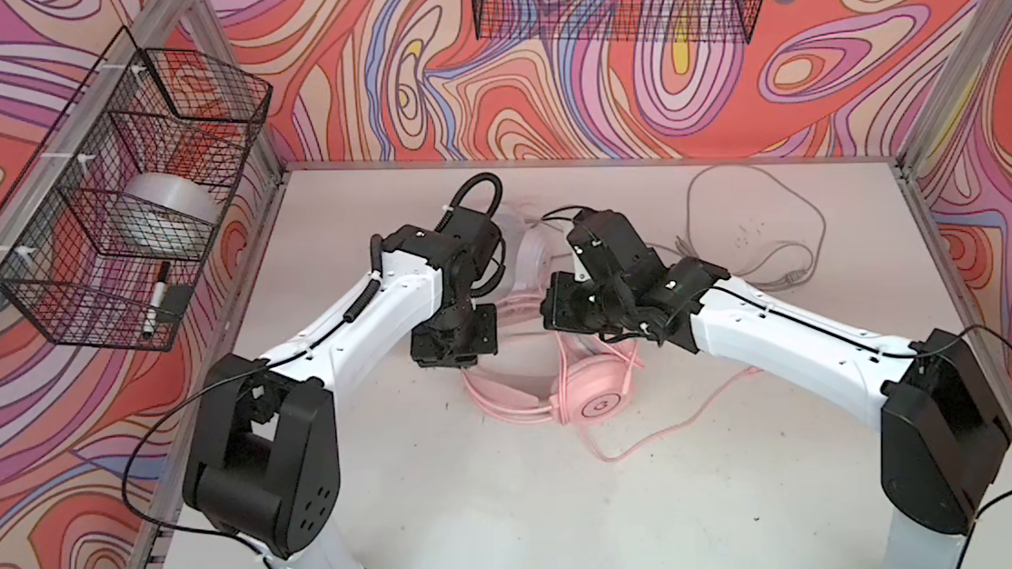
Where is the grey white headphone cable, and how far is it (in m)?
(823, 235), 1.141 m
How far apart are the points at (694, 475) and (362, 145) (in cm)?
81.9
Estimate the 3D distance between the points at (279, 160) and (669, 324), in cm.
91.9
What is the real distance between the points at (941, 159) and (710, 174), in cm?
41.4
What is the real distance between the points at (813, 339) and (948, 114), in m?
0.860
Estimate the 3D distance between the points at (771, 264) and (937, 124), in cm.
45.7
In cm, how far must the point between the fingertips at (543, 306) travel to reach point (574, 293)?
10.7
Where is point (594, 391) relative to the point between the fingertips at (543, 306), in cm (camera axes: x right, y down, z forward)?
6.3, 9.2, -7.1
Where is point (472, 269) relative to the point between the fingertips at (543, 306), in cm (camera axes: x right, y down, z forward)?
-6.7, -5.9, -17.8
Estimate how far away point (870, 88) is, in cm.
118.1
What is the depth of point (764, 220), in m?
1.162
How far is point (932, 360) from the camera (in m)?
0.518
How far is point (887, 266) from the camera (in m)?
1.099
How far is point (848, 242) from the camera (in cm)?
113.5
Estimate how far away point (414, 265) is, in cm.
61.1
